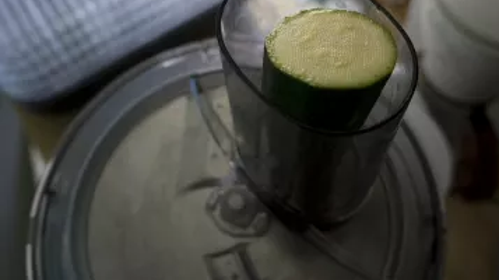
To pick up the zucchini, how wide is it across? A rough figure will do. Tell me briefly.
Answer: The width across the zucchini works out to 0.05 metres.
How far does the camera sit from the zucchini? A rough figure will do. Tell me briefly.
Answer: The range from the camera to the zucchini is 0.39 metres.
